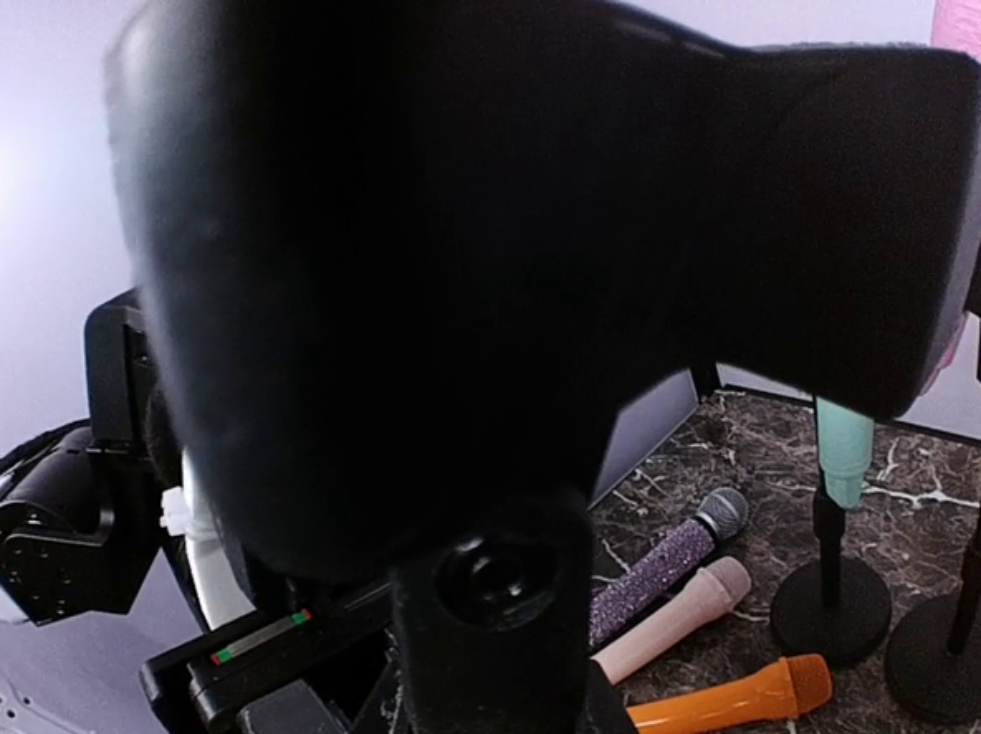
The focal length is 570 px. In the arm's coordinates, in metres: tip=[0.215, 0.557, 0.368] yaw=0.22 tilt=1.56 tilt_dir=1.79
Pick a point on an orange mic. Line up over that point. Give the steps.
Orange mic: at (791, 686)
Where the gripper would land: below the image
Offset right in the image ≈ 0.102 m
Offset up in the image ≈ 0.143 m
Image right, in the arm's axes = (cos(yaw), sin(yaw)) = (cos(0.22), sin(0.22)) = (0.976, 0.218)
Image up, in the arm's axes = (-sin(yaw), cos(yaw)) = (-0.218, 0.976)
Move = offset right * image right + offset up * image up = 0.102 * (0.976, 0.218) + 0.143 * (-0.218, 0.976) = (0.068, 0.162) m
Goal = tip + move = (0.215, 0.557) + (0.068, 0.162) = (0.283, 0.719) m
Length of the move = sqrt(0.068^2 + 0.162^2) = 0.176 m
Lined up already (within 0.02 m)? 0.176 >= 0.02, so no
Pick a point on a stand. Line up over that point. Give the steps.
Stand: at (831, 610)
Where the gripper would land: below the image
Offset right in the image ≈ 0.163 m
Offset up in the image ≈ 0.208 m
Image right, in the arm's axes = (cos(yaw), sin(yaw)) = (cos(0.22), sin(0.22)) = (0.976, 0.218)
Image up, in the arm's axes = (-sin(yaw), cos(yaw)) = (-0.218, 0.976)
Move = offset right * image right + offset up * image up = 0.163 * (0.976, 0.218) + 0.208 * (-0.218, 0.976) = (0.114, 0.239) m
Goal = tip + move = (0.215, 0.557) + (0.114, 0.239) = (0.329, 0.796) m
Length of the move = sqrt(0.114^2 + 0.239^2) = 0.265 m
Lined up already (within 0.02 m)? 0.265 >= 0.02, so no
